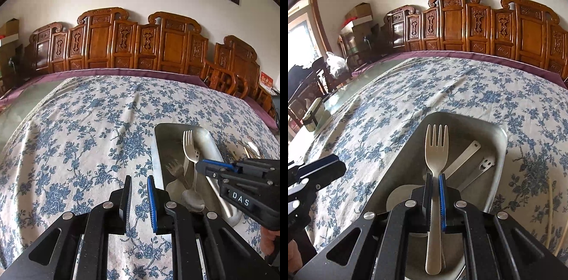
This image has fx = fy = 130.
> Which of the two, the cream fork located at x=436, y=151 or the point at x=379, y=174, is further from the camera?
the point at x=379, y=174
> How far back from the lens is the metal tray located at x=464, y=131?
201 mm
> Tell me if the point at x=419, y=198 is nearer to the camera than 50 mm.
nope
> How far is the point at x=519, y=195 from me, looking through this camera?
145 mm
